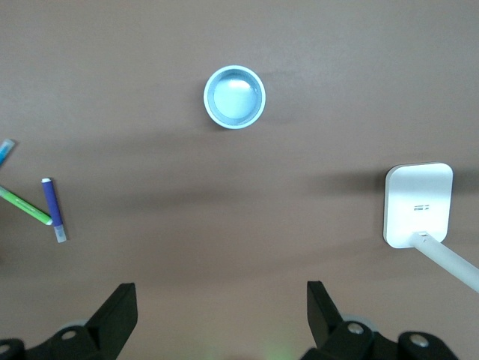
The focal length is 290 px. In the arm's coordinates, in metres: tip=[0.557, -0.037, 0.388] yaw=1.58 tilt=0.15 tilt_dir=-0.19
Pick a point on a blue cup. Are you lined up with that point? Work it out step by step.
Blue cup: pixel (235, 97)
Going straight down, the gripper lands at: (239, 158)
Offset right in the image ~ -0.005 m
Offset up in the image ~ 0.111 m
Image right, in the arm's axes = (cos(yaw), sin(yaw)) = (cos(1.58), sin(1.58)) = (-0.009, 1.000)
Image up, in the arm's axes = (-sin(yaw), cos(yaw)) = (-1.000, -0.009)
Move = offset right * image right + offset up * image up = -0.005 * (-0.009, 1.000) + 0.111 * (-1.000, -0.009) = (-0.111, -0.006) m
Goal = tip + move = (0.557, -0.037) + (-0.111, -0.006) = (0.446, -0.043) m
Length of the move = sqrt((-0.111)**2 + (-0.006)**2) = 0.111 m
Lined up (within 0.02 m)? 0.111 >= 0.02, so no
